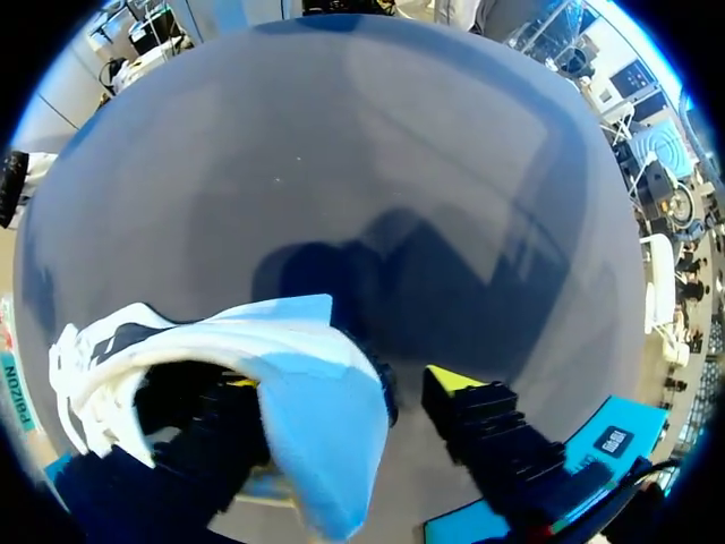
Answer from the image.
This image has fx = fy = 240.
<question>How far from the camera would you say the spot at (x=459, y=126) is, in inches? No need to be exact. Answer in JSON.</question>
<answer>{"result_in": 7}</answer>
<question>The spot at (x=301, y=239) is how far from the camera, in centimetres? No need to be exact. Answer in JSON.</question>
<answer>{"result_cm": 15}</answer>
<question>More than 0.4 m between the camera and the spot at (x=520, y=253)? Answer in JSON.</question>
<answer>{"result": false}</answer>
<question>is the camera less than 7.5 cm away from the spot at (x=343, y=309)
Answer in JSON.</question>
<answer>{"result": false}</answer>
